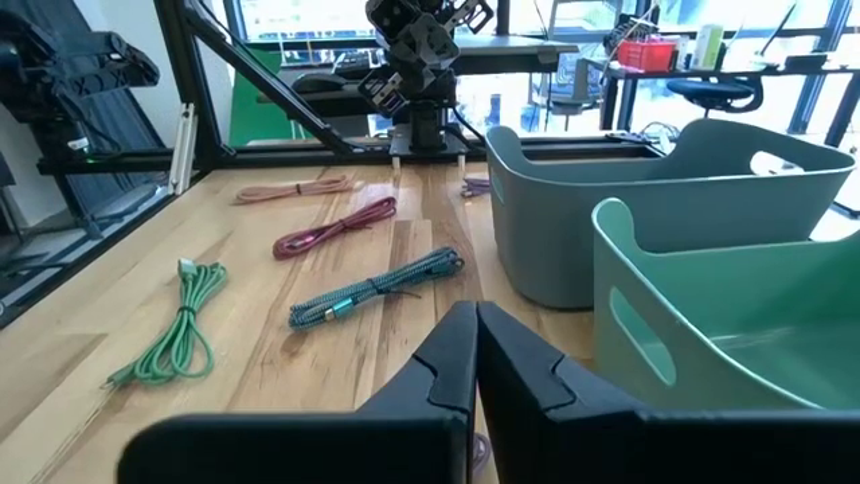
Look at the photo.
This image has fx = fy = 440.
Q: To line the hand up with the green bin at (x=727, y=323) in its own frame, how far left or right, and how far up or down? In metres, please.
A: 0.200 metres right, 0.110 metres down
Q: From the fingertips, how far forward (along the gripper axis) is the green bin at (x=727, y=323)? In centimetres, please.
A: around 17.9 centimetres
